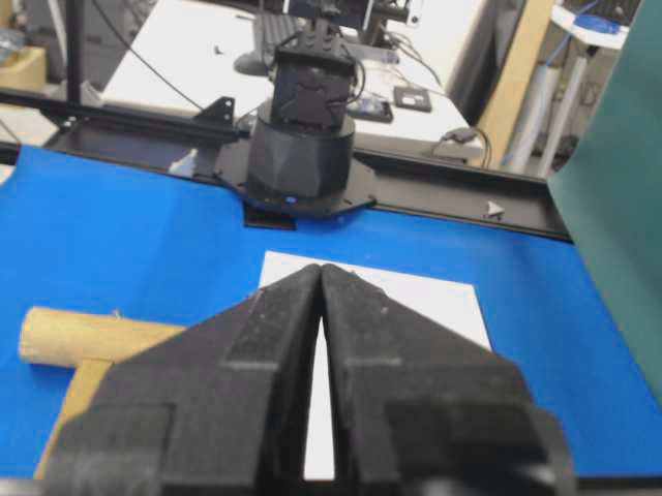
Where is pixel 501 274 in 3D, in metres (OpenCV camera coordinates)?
(0.177, 0.017, 0.682)

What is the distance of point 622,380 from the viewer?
0.56m

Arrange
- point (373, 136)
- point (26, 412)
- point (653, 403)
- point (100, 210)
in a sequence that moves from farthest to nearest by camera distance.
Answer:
1. point (373, 136)
2. point (100, 210)
3. point (653, 403)
4. point (26, 412)

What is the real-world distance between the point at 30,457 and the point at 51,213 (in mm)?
307

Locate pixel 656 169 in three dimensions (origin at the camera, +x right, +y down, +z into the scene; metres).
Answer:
(0.305, -0.081, 0.621)

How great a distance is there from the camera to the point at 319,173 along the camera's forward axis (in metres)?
0.70

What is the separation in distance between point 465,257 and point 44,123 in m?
0.61

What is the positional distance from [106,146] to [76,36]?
0.15 metres

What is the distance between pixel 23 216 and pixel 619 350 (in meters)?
0.57

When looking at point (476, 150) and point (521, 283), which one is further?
point (476, 150)

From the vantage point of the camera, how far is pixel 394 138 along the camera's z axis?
1181 millimetres

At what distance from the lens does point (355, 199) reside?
73.9cm

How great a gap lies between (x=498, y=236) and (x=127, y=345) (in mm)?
444

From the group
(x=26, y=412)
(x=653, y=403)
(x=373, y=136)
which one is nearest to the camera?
(x=26, y=412)

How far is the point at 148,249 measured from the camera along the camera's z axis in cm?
62.3

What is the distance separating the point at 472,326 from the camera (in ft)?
1.95

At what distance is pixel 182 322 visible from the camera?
53.7 centimetres

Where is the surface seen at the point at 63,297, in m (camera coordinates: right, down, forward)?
(-0.214, 0.032, 0.546)

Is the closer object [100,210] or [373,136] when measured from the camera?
[100,210]

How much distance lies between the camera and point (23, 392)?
1.499 ft

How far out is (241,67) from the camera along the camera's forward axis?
122.5cm

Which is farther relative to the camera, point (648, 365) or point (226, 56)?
point (226, 56)

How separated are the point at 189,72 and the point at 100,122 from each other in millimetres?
342
